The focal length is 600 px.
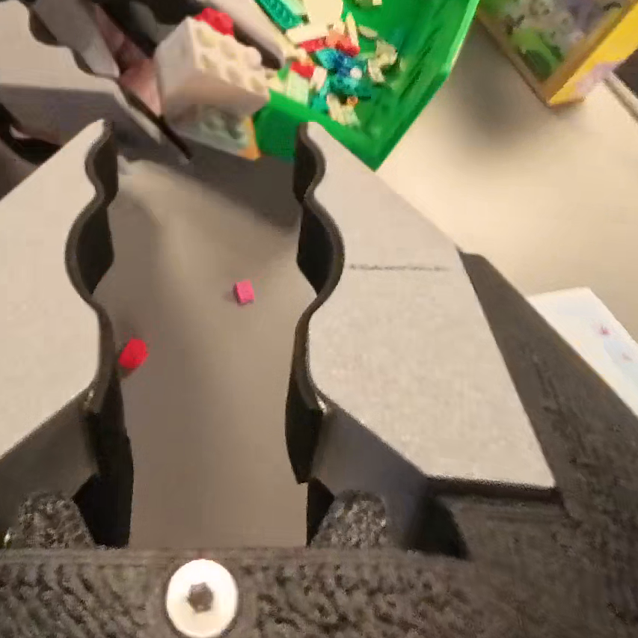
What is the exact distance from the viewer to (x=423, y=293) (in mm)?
92

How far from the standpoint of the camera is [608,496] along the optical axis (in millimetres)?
73

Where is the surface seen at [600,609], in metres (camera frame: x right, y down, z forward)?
(0.023, 0.024, 0.066)

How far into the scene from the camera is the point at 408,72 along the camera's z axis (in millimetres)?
342

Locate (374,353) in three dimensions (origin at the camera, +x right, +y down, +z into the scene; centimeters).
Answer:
(0.6, 0.3, 8.2)

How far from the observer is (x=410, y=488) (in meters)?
0.07

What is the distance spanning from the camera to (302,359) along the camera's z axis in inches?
3.17

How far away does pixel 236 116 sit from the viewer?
14.1 cm

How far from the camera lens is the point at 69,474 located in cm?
7.4

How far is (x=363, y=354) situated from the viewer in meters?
0.08

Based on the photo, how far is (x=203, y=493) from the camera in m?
0.26
